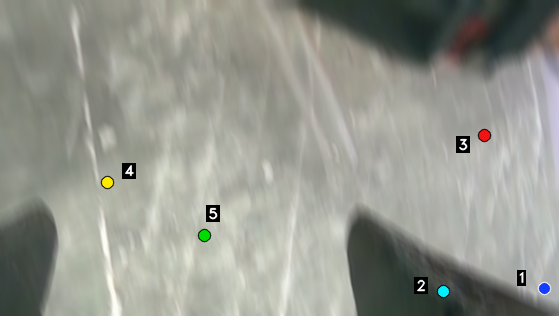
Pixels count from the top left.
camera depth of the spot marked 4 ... 26.7cm
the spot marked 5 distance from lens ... 30.8cm
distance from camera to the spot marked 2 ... 9.3cm
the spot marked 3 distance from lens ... 56.8cm
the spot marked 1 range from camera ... 64.2cm
